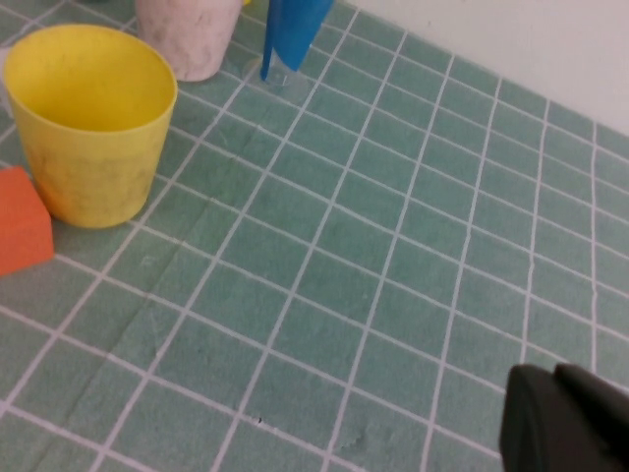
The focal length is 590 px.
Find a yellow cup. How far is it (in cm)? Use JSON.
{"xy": [92, 93], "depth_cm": 34.1}
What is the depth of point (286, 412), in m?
0.306
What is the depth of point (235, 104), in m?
0.436
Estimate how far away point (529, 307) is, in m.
0.404
